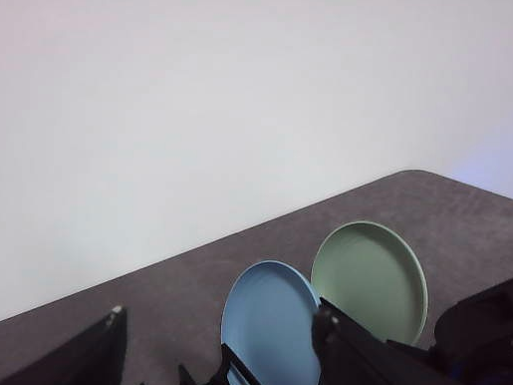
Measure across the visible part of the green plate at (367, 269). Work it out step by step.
True span ≈ 17.6 cm
Edge pixels: (325, 239), (425, 314)
Span in the image = sqrt((425 - 325)^2 + (314 - 239)^2) = 125 px
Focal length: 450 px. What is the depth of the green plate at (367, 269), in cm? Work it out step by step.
Depth = focal length * true span / span in the image = 450 * 17.6 / 125 = 63.4 cm
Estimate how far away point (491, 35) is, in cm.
106.3
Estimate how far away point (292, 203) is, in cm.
104.4
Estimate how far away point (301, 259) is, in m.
0.879
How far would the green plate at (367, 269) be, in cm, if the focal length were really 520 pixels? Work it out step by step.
Depth = focal length * true span / span in the image = 520 * 17.6 / 125 = 73.2 cm
